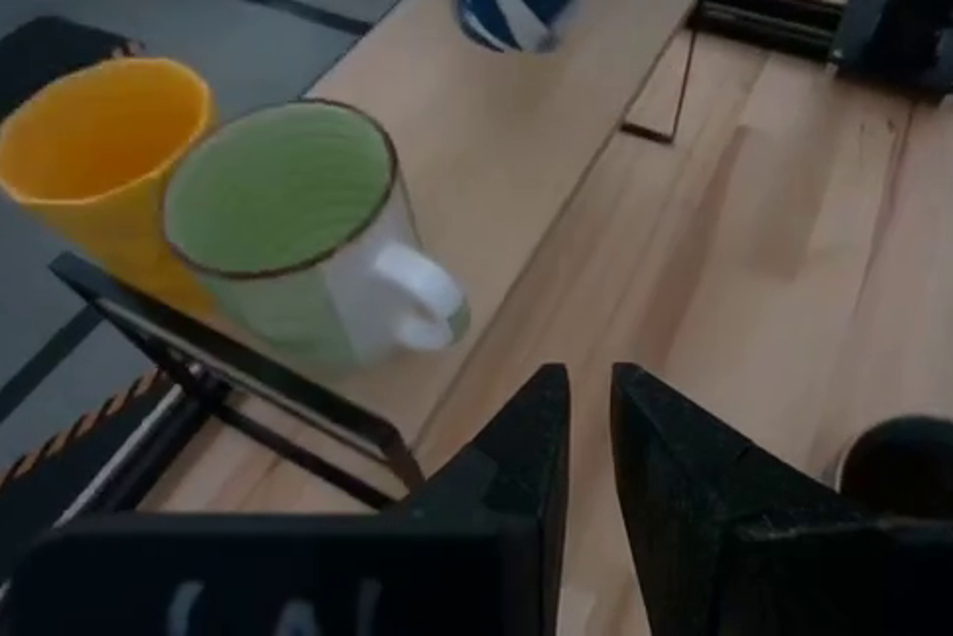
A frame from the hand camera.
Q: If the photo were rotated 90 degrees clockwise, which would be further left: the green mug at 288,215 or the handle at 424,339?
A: The handle.
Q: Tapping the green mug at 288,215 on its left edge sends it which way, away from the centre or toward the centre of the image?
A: Toward the centre.
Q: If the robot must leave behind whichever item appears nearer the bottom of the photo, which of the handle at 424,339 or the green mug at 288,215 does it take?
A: The green mug.
